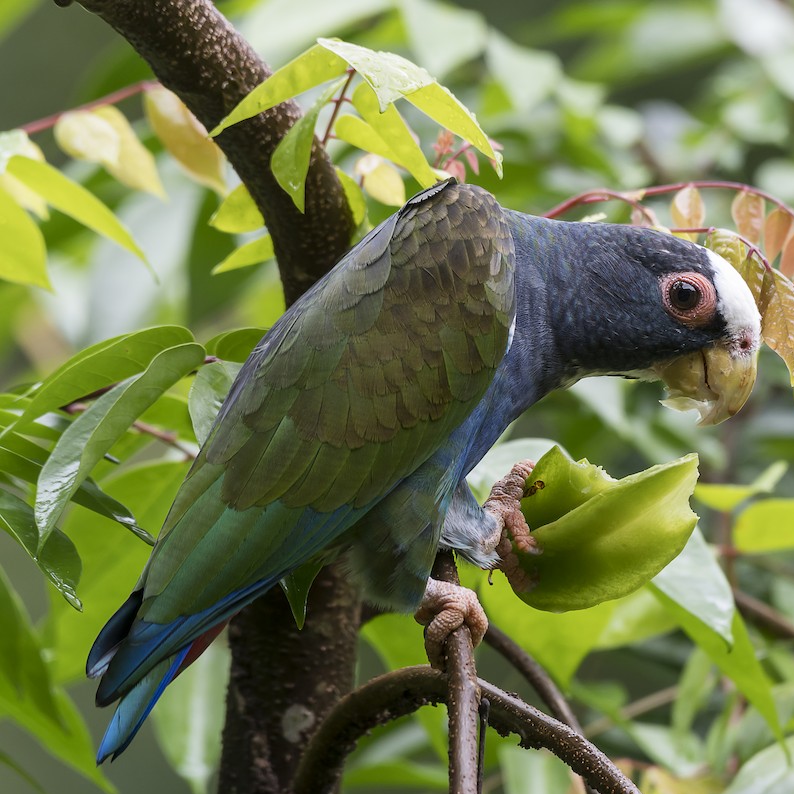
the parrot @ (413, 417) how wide 10 centimeters
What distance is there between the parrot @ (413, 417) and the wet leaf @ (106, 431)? 9 centimeters
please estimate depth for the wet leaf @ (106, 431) 47 centimeters
